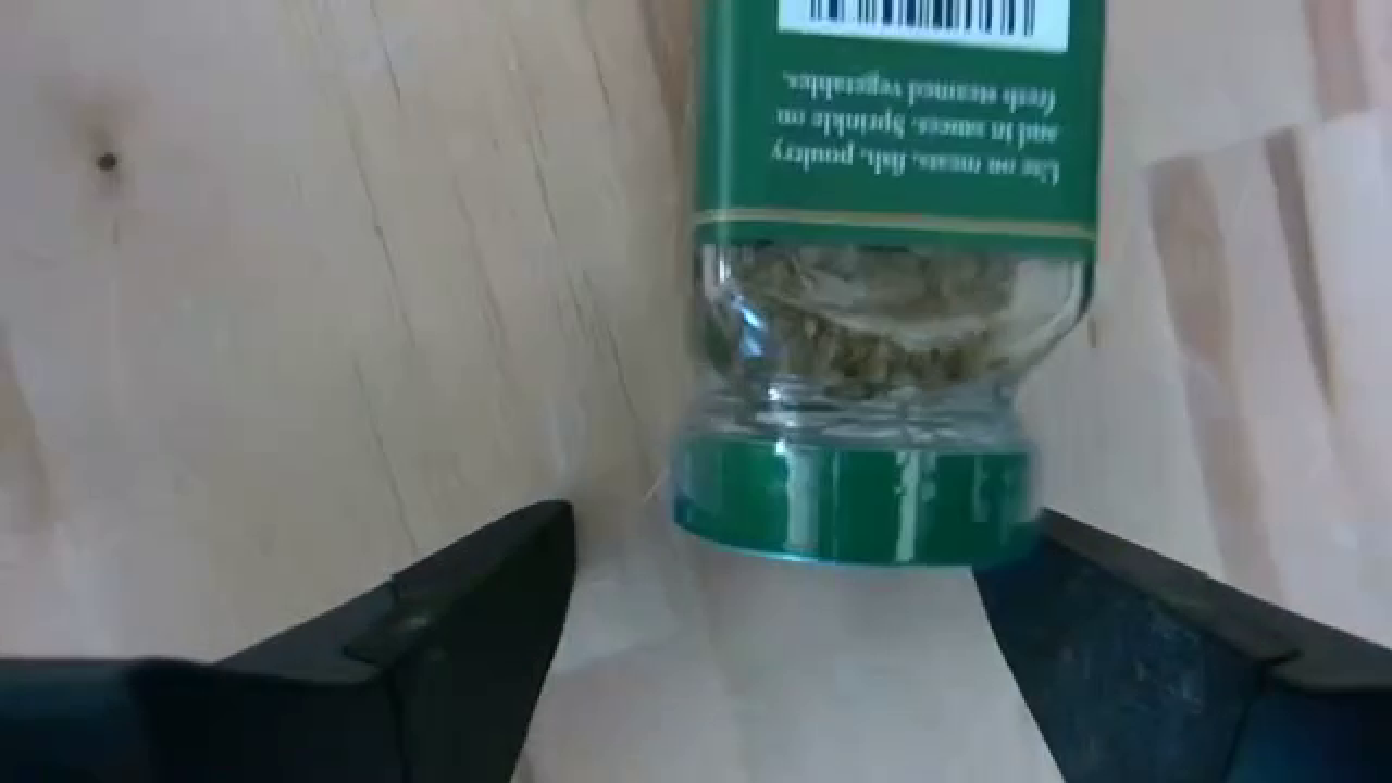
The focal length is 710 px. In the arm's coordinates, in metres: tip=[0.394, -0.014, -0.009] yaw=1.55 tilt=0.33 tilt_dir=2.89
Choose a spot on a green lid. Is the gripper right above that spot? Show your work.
Green lid: pixel (847, 490)
Spot straight below the gripper: (766, 519)
Gap right in the image ≈ 0.002 m
Gap up in the image ≈ 0.010 m
Image right, in the arm's axes = (cos(yaw), sin(yaw)) = (cos(1.55), sin(1.55)) = (0.021, 1.000)
Image up, in the arm's axes = (-sin(yaw), cos(yaw)) = (-1.000, 0.021)
Move = gap right × image right + gap up × image up = 0.002 × (0.021, 1.000) + 0.010 × (-1.000, 0.021) = (-0.010, 0.002) m
Target = tip + move = (0.394, -0.014) + (-0.010, 0.002) = (0.384, -0.012) m
Length of the move = √((-0.010)² + 0.002²) = 0.010 m
Lined up (within 0.02 m)? 0.010 < 0.02, so yes
